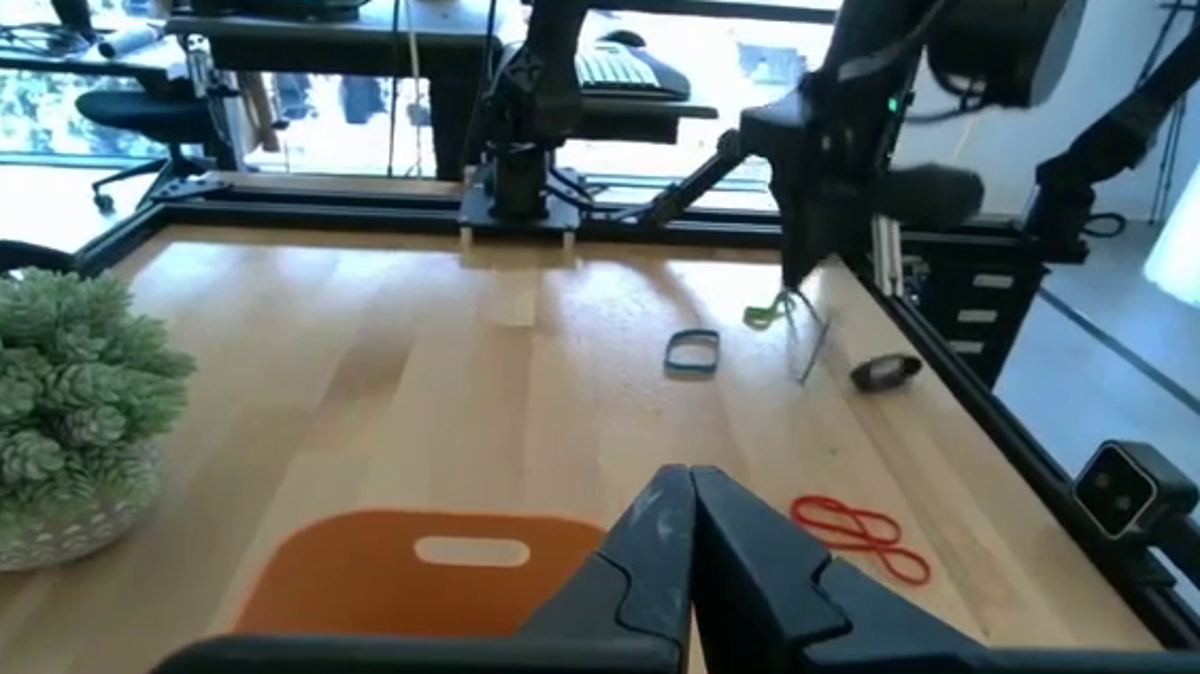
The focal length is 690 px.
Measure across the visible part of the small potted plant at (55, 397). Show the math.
Real size: about 13.4 cm
Endpoints: (55, 275), (55, 562)
Apparent size = 562 - 275 = 287 px
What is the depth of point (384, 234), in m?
0.719
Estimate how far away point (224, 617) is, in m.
0.321
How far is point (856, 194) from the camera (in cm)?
44.2
